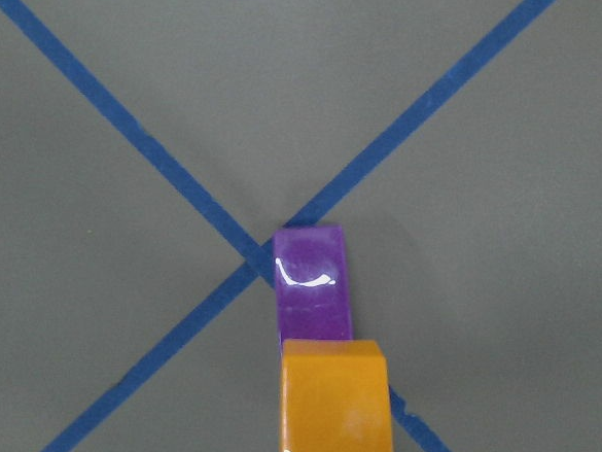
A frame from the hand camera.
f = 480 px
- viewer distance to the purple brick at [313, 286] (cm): 19.9
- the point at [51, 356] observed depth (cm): 23.7
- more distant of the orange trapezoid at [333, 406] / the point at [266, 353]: point at [266, 353]
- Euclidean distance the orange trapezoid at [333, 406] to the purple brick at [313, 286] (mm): 61
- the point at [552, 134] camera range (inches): 8.6
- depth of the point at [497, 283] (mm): 225
